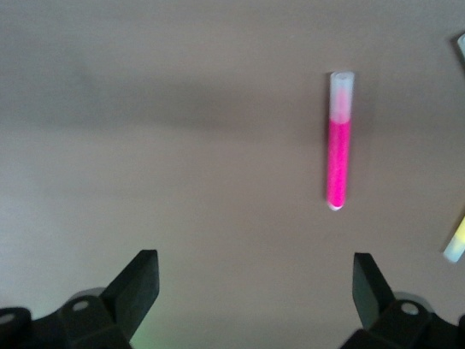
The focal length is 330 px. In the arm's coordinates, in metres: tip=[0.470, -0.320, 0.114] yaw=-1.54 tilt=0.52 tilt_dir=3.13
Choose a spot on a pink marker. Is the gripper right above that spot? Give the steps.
Pink marker: pixel (340, 79)
Spot straight below the gripper: (265, 137)
Gap right in the picture ≈ 0.054 m
Gap up in the picture ≈ 0.052 m
Picture right, in the arm's axes = (cos(yaw), sin(yaw)) = (cos(-1.54), sin(-1.54)) = (0.031, -1.000)
Picture up, in the arm's axes = (-sin(yaw), cos(yaw)) = (1.000, 0.031)
Move = gap right × picture right + gap up × picture up = 0.054 × (0.031, -1.000) + 0.052 × (1.000, 0.031) = (0.054, -0.052) m
New position = tip + move = (0.470, -0.320) + (0.054, -0.052) = (0.524, -0.372) m
Length of the move = √(0.054² + (-0.052)²) = 0.075 m
Lined up (within 0.02 m)? 0.075 ≥ 0.02, so no
